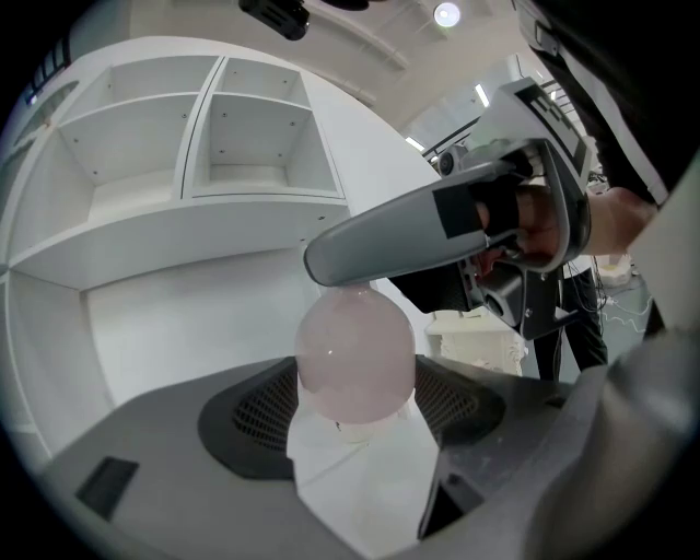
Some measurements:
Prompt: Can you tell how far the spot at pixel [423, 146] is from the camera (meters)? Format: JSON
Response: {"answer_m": 3.682}

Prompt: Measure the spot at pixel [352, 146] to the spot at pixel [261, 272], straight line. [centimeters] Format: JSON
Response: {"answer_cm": 85.4}

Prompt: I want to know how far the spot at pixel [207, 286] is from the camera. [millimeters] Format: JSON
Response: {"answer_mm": 347}

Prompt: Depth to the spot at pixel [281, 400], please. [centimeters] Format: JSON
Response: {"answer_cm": 6.4}

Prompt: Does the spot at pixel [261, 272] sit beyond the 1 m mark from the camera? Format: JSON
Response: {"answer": false}

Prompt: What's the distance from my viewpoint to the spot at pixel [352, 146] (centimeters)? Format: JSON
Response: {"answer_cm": 78.7}

